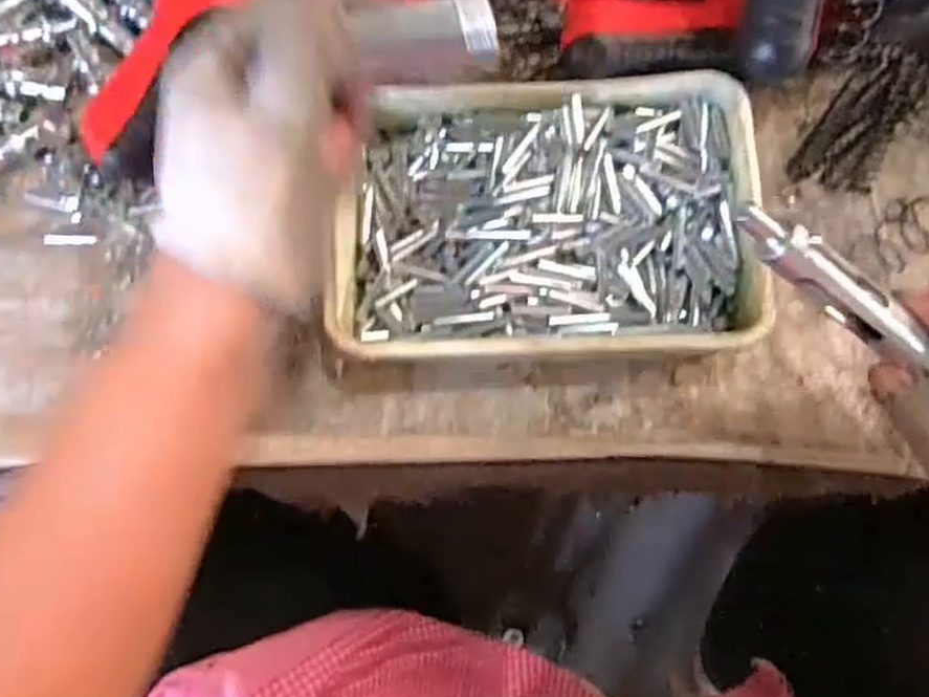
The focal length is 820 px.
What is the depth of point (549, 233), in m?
0.374
